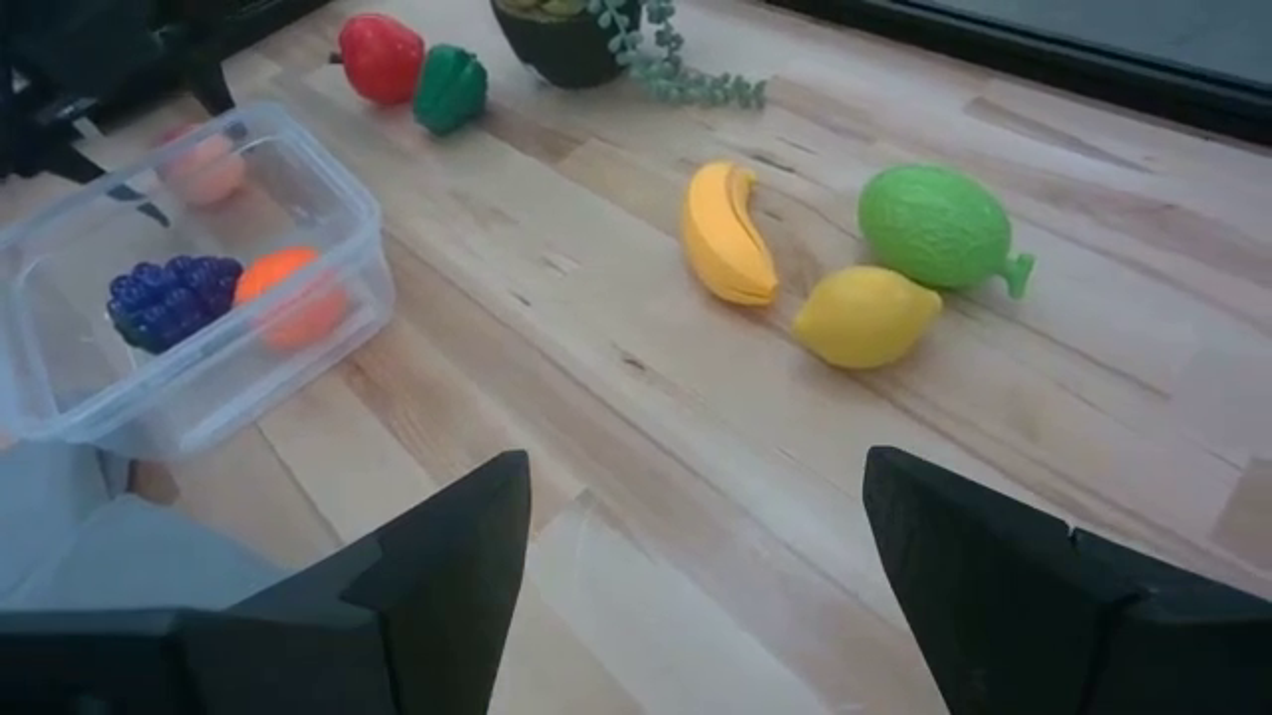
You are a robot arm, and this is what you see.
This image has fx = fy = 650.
To shove the yellow fruit at (867,314) toward the middle of the image, which side of it do you press on, left or right?
right
Nudging the orange fruit at (303,320) so it sits nearer the image's vertical centre line means moving it which way, right or left?
right
Someone directly in front of the camera, looking back at it, wants to face the orange fruit at (303,320). Should they turn left or right?
right
To slide the lime-green fruit at (935,221) to the horizontal centre of the photo, which way should it move, left or right?
left
